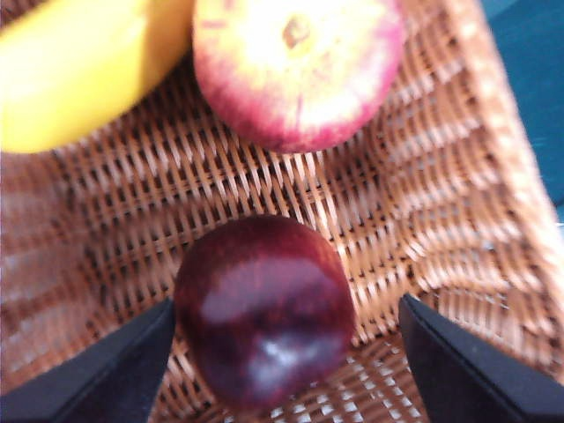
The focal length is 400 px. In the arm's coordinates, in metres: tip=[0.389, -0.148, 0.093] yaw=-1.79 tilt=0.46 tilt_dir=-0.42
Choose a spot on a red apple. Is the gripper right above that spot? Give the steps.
Red apple: pixel (294, 70)
Where the gripper would land: (291, 308)
Offset right in the picture ≈ 0.000 m
Offset up in the picture ≈ 0.071 m
Picture right, in the arm's axes = (cos(yaw), sin(yaw)) = (cos(-1.79), sin(-1.79)) = (-0.217, -0.976)
Picture up, in the arm's axes = (-sin(yaw), cos(yaw)) = (0.976, -0.217)
Move = offset right * picture right + offset up * picture up = 0.000 * (-0.217, -0.976) + 0.071 * (0.976, -0.217) = (0.069, -0.015) m
Target = tip + move = (0.389, -0.148) + (0.069, -0.015) = (0.458, -0.163) m
Length of the move = sqrt(0.069^2 + (-0.015)^2) = 0.071 m
Lined up (within 0.02 m)? 0.071 >= 0.02, so no
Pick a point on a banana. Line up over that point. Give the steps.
Banana: pixel (79, 70)
Where the gripper would land: (291, 308)
Offset right in the picture ≈ -0.066 m
Offset up in the picture ≈ 0.074 m
Picture right, in the arm's axes = (cos(yaw), sin(yaw)) = (cos(-1.79), sin(-1.79)) = (-0.217, -0.976)
Picture up, in the arm's axes = (-sin(yaw), cos(yaw)) = (0.976, -0.217)
Move = offset right * picture right + offset up * picture up = -0.066 * (-0.217, -0.976) + 0.074 * (0.976, -0.217) = (0.087, 0.048) m
Target = tip + move = (0.389, -0.148) + (0.087, 0.048) = (0.476, -0.100) m
Length of the move = sqrt(0.087^2 + 0.048^2) = 0.099 m
Lined up before the move (within 0.02 m)? 0.099 >= 0.02, so no
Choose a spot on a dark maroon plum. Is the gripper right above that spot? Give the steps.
Dark maroon plum: pixel (265, 322)
Where the gripper would land: (291, 308)
Offset right in the picture ≈ -0.009 m
Offset up in the picture ≈ -0.003 m
Picture right, in the arm's axes = (cos(yaw), sin(yaw)) = (cos(-1.79), sin(-1.79)) = (-0.217, -0.976)
Picture up, in the arm's axes = (-sin(yaw), cos(yaw)) = (0.976, -0.217)
Move = offset right * picture right + offset up * picture up = -0.009 * (-0.217, -0.976) + (-0.003) * (0.976, -0.217) = (-0.001, 0.009) m
Target = tip + move = (0.389, -0.148) + (-0.001, 0.009) = (0.388, -0.139) m
Length of the move = sqrt((-0.001)^2 + 0.009^2) = 0.009 m
Lined up (within 0.02 m)? 0.009 < 0.02, so yes
